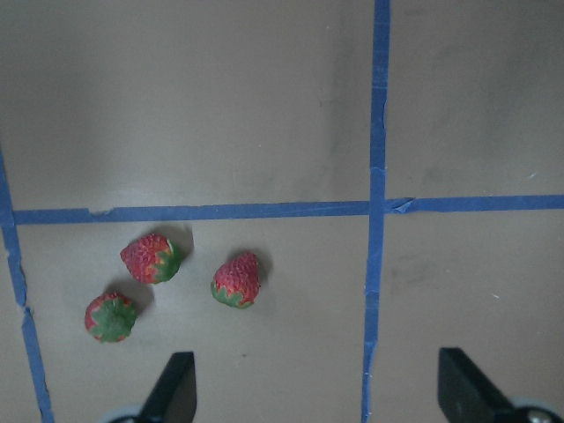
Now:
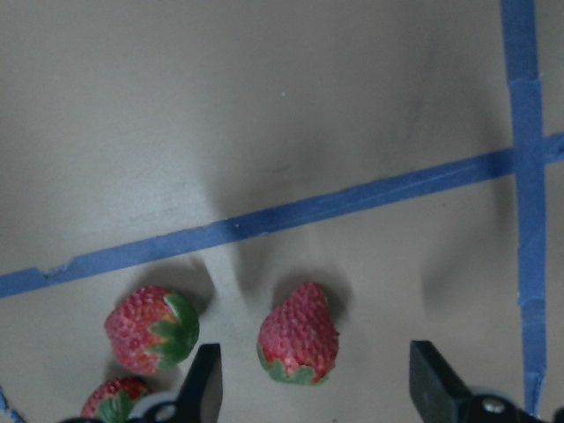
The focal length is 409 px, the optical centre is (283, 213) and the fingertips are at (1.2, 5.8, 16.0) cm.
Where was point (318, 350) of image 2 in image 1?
[247, 286]
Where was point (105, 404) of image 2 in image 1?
[107, 301]
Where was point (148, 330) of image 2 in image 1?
[155, 254]
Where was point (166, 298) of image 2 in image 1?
[168, 240]
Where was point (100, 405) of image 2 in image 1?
[103, 302]
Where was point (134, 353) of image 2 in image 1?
[143, 266]
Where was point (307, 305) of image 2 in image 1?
[246, 262]
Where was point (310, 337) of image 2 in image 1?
[244, 277]
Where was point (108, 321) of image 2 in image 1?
[128, 248]
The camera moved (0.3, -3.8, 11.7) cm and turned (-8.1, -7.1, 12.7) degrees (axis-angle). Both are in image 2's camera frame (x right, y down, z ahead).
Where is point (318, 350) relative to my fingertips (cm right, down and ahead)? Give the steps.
Same point in image 1: (247, 286)
Lens distortion: small
Corrected for the turn = (247, 286) rotated by (8.1, 7.1, -12.7) degrees = (308, 228)
Shift in y = 228 − 350 = -122 px
Pixels from centre = 228 − 213 = 15 px
Depth = (focal length × move down − pixels from centre × move ahead) / shift = (409 × (-3.8) − 15 × 11.7) / (-122) = (-1554.2 − 175.5) / (-122) = -1729.7 / (-122) = 14.2 cm
Right of the camera = (x − centre x) × depth / focal length = (318 − 283) × 14.2 / 409 = 1.2 cm
Down from the camera = (y − centre y) × depth / focal length = (350 − 213) × 14.2 / 409 = 4.8 cm
From the fingertips = (right, down, depth) − fingertips = (1.2, 4.8, 14.2) − (1.2, 5.8, 16.0) = (0.0, -1.0, -1.8) cm
Is that point where the fingertips would close? maybe
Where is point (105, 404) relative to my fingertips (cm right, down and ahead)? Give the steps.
Same point in image 1: (107, 301)
Lens distortion: small
Corrected for the turn = (107, 301) rotated by (8.1, 7.1, -12.7) degrees = (183, 269)
Shift in y = 269 − 404 = -135 px
Pixels from centre = 269 − 213 = 56 px
Depth = (focal length × move down − pixels from centre × move ahead) / shift = (409 × (-3.8) − 56 × 11.7) / (-135) = (-1554.2 − 655.2) / (-135) = -2209.4 / (-135) = 16.4 cm
Right of the camera = (x − centre x) × depth / focal length = (105 − 283) × 16.4 / 409 = -7.1 cm
Down from the camera = (y − centre y) × depth / focal length = (404 − 213) × 16.4 / 409 = 7.7 cm
From the fingertips = (right, down, depth) − fingertips = (-7.1, 7.7, 16.4) − (1.2, 5.8, 16.0) = (-8.3, 1.9, 0.4) cm
Is that point where the fingertips would close? no
